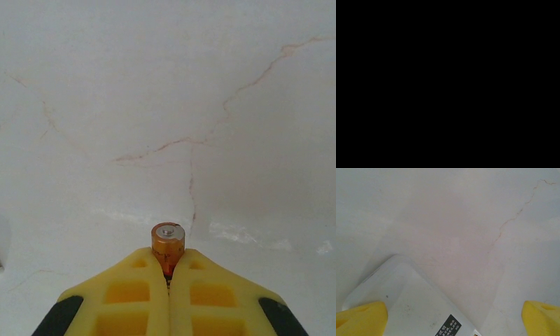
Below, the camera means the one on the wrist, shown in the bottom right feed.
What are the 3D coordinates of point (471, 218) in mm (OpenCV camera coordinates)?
(26, -37, 161)

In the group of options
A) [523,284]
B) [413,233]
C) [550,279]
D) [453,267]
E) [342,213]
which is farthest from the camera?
[550,279]

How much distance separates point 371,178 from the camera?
0.354 feet

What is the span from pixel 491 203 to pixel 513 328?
0.564ft

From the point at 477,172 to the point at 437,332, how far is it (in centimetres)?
16.7

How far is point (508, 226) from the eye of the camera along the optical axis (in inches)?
7.71

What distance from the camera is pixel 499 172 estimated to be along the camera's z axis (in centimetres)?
18.7

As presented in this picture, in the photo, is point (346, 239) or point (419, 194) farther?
point (419, 194)

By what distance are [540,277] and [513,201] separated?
13.7 centimetres

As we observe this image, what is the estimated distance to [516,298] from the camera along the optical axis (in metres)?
0.206

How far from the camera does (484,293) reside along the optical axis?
0.171 m

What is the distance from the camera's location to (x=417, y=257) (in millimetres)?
127

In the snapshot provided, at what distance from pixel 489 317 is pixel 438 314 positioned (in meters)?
0.088

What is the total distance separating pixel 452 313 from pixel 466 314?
1.46 inches

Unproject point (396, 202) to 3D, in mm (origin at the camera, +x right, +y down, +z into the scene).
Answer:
(-40, -39, 118)

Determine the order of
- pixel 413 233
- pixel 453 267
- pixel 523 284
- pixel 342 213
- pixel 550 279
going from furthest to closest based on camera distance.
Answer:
pixel 550 279 → pixel 523 284 → pixel 453 267 → pixel 413 233 → pixel 342 213

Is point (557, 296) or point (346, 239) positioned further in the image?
point (557, 296)

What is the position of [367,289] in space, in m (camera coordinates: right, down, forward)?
(-0.050, 0.023, 0.093)

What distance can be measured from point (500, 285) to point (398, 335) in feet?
0.437

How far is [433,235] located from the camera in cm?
13.5

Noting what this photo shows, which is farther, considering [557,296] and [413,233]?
[557,296]

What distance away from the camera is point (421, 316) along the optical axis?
0.109 metres

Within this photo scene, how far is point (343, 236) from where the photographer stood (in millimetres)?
99
